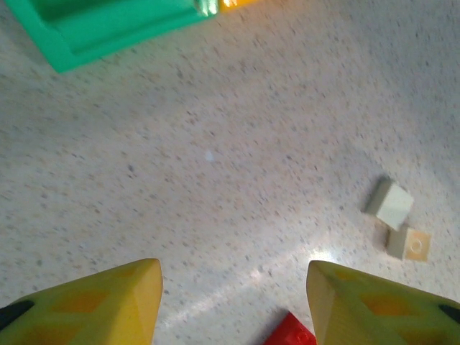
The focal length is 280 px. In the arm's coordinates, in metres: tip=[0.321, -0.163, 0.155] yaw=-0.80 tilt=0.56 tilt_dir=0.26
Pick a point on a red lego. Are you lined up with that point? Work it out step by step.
Red lego: pixel (291, 332)
Where the gripper would land: (184, 214)
Gap right in the image ≈ 0.091 m
Gap up in the image ≈ -0.105 m
Image right, in the arm's axes = (cos(yaw), sin(yaw)) = (cos(-0.80), sin(-0.80)) = (0.697, -0.717)
Image up, in the arm's axes = (-sin(yaw), cos(yaw)) = (0.717, 0.697)
Move = gap right * image right + gap up * image up = 0.091 * (0.697, -0.717) + (-0.105) * (0.717, 0.697) = (-0.012, -0.138) m
New position = tip + move = (0.321, -0.163) + (-0.012, -0.138) = (0.309, -0.301) m
Length of the move = sqrt((-0.012)^2 + (-0.138)^2) = 0.139 m
Lined up (within 0.02 m)? 0.139 >= 0.02, so no
